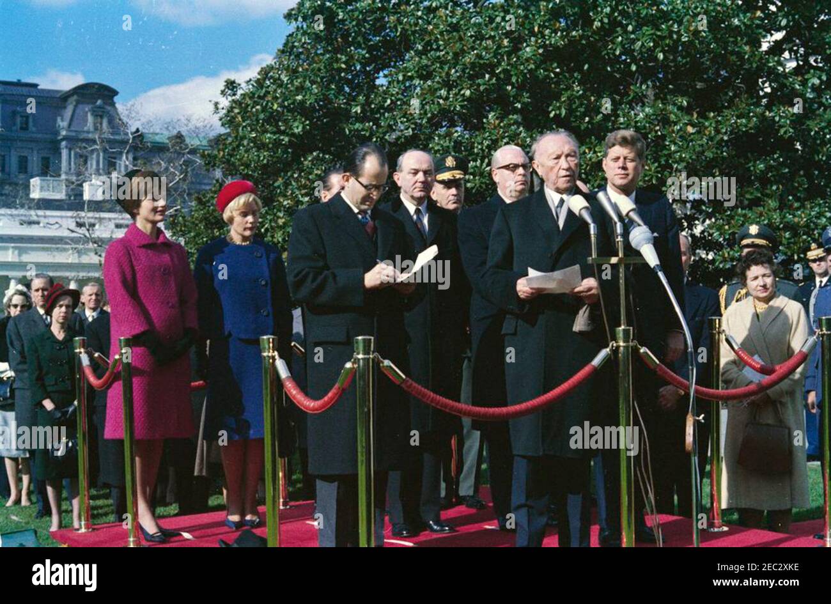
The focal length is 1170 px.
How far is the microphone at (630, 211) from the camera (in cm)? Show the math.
Opposite edges: (619, 194), (637, 226)
Real span across the view ~ 17.2 cm
Apparent span = sqrt((637 - 619)**2 + (226 - 194)**2) = 37 px
Distance from the camera = focal length * real span / apparent span = 1170 * 17.2 / 37 = 543.9 cm
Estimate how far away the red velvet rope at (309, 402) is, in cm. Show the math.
Opposite edges: (280, 380), (355, 374)
Real span across the view ~ 36.9 cm
Apparent span = sqrt((355 - 280)**2 + (380 - 374)**2) = 75 px
Distance from the camera = focal length * real span / apparent span = 1170 * 36.9 / 75 = 575.6 cm
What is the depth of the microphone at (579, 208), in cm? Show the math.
Opposite edges: (569, 198), (594, 223)
Real span across the view ~ 17.1 cm
Apparent span = sqrt((594 - 569)**2 + (223 - 198)**2) = 35 px
Distance from the camera = focal length * real span / apparent span = 1170 * 17.1 / 35 = 571.6 cm
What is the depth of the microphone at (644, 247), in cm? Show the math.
Opposite edges: (637, 225), (651, 268)
Real span across the view ~ 20.2 cm
Apparent span = sqrt((651 - 637)**2 + (268 - 225)**2) = 45 px
Distance from the camera = focal length * real span / apparent span = 1170 * 20.2 / 45 = 525.2 cm
